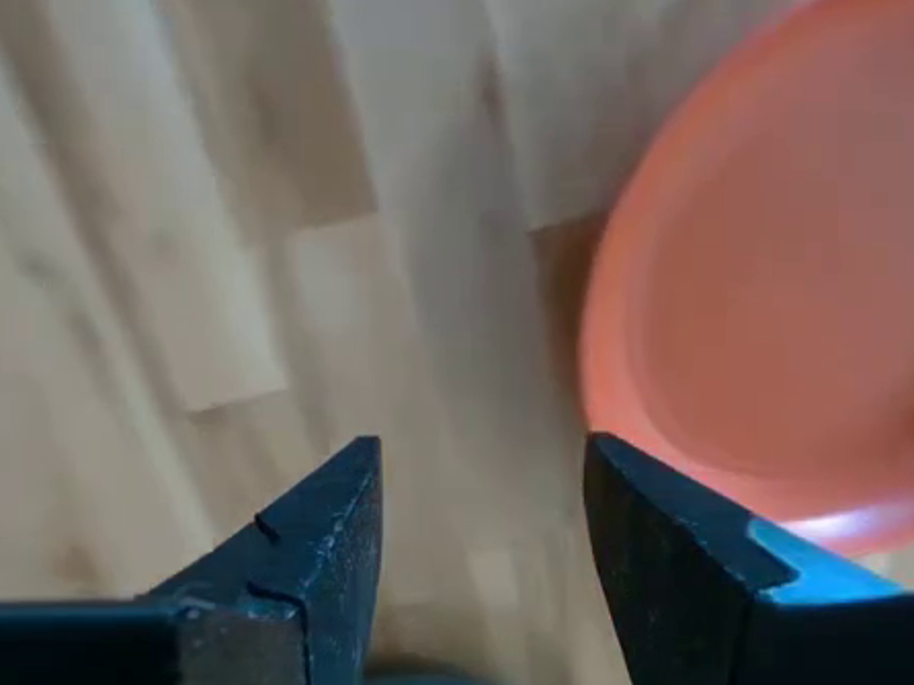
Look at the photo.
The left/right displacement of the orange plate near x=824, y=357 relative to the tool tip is 13.5 cm to the right.
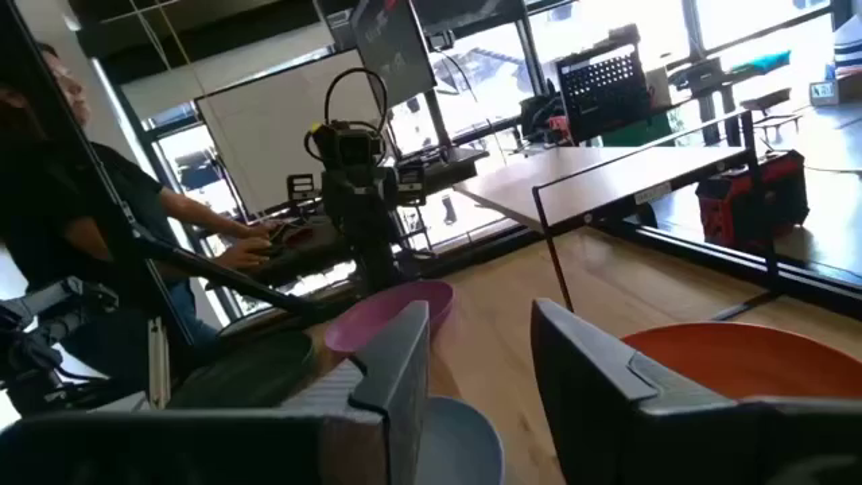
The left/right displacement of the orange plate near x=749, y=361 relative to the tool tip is 22.5 cm to the right.
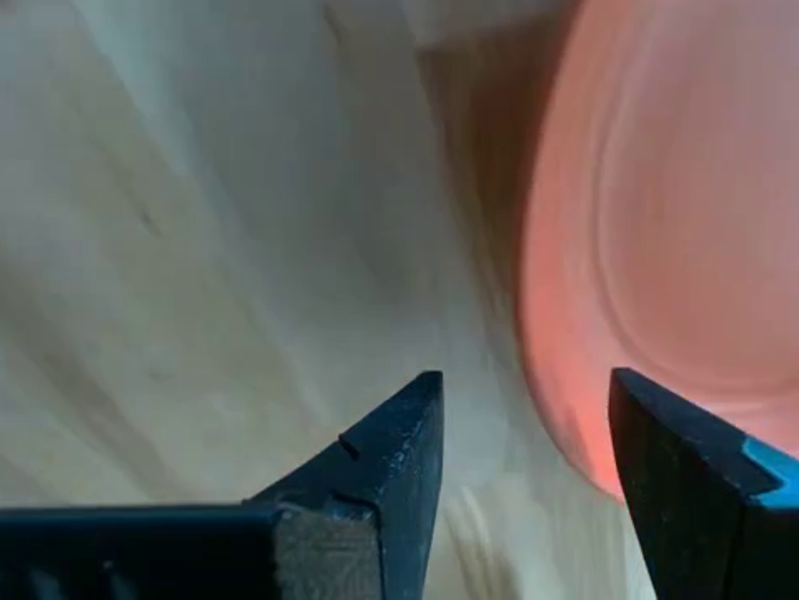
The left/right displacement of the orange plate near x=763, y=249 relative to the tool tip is 6.1 cm to the right.
